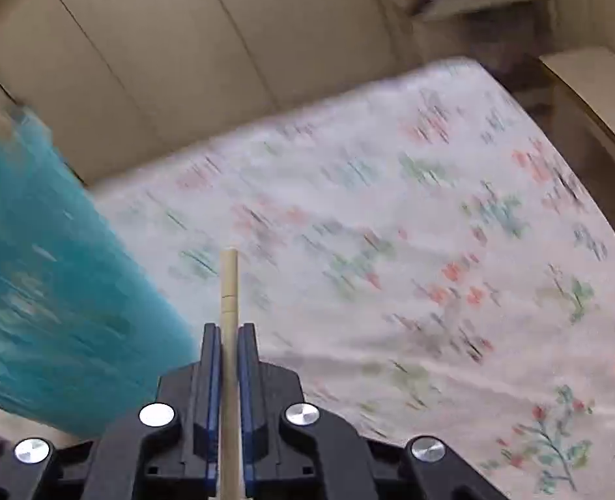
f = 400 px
distance from the holder at (21, 285) to the thin wooden stick at (230, 279): 77 mm
measured depth of the thin wooden stick at (230, 279): 145 mm
sensor-to-holder at (21, 285) distance: 114 mm
est. distance the spot at pixel (93, 373) to the spot at pixel (139, 362): 25 mm
estimated depth of the spot at pixel (139, 362): 176 mm
